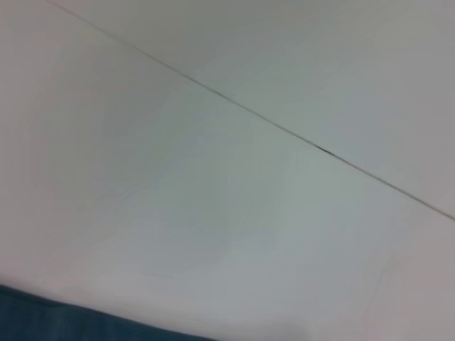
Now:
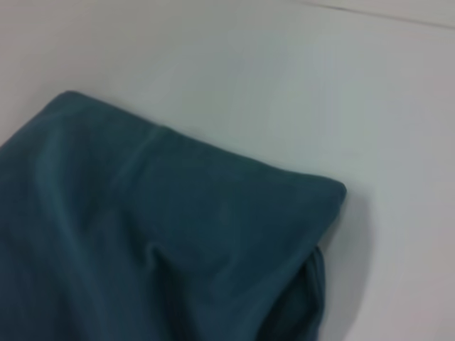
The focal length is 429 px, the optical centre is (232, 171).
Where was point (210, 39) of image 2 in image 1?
[193, 145]
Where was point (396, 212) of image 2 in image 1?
out of view
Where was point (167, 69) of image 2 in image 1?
[134, 167]
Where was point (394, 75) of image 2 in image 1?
[389, 256]
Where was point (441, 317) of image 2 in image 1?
out of view
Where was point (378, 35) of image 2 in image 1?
[376, 200]
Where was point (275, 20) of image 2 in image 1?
[269, 145]
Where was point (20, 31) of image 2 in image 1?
out of view
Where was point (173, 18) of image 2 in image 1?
[153, 104]
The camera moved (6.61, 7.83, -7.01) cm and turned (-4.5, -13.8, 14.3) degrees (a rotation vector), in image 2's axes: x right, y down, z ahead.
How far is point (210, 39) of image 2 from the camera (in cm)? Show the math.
In image 1: (193, 145)
Lens distortion: small
With the camera's turn undone = (193, 145) rotated by (4.5, 13.8, -14.3) degrees = (286, 109)
Shift in x = 286 - 210 = 76 px
Pixels from centre = 286 - 232 = 54 px
Depth = (focal length * move right - pixels from centre * move ahead) / shift = (429 * 6.61 - 54 * (-7.01)) / 76 = (2835.69 - (-378.54)) / 76 = 3214.23 / 76 = 42.3 cm
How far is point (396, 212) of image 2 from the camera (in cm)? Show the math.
In image 1: out of view, so can't triangulate
Depth: about 30.0 cm
